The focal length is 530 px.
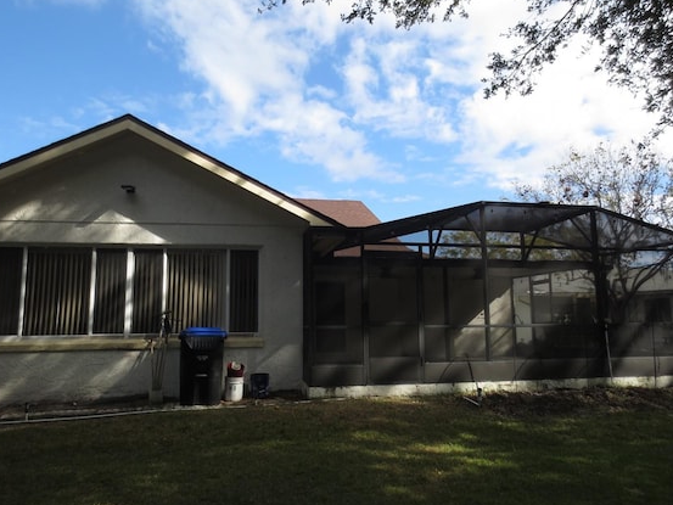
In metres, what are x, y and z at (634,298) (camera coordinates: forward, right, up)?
(11.08, 6.24, -0.97)

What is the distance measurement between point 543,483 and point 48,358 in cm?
829

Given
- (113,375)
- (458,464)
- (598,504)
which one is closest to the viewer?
(598,504)

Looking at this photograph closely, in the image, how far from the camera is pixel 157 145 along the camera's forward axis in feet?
32.6

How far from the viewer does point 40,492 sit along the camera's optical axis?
16.5 feet

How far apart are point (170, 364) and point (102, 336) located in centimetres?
133

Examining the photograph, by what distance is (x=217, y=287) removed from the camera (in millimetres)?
10351

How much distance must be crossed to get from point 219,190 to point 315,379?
4121mm

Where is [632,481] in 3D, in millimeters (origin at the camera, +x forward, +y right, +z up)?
(5449, 3019, -2334)

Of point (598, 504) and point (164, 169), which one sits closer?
point (598, 504)

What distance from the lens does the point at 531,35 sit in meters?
8.34

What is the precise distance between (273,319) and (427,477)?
17.9 feet

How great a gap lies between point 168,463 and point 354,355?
14.7ft

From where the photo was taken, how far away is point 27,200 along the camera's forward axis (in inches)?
382

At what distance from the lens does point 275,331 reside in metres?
10.4

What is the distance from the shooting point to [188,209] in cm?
1028

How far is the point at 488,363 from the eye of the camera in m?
10.1

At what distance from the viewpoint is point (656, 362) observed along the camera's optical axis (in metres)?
11.0

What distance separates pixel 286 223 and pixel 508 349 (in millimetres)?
4992

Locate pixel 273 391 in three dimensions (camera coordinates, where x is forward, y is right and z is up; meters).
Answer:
(10.19, -1.21, -2.65)

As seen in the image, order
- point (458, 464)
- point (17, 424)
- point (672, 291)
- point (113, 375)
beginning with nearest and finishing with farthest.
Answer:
point (458, 464) < point (17, 424) < point (113, 375) < point (672, 291)

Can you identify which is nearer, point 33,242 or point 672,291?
point 33,242
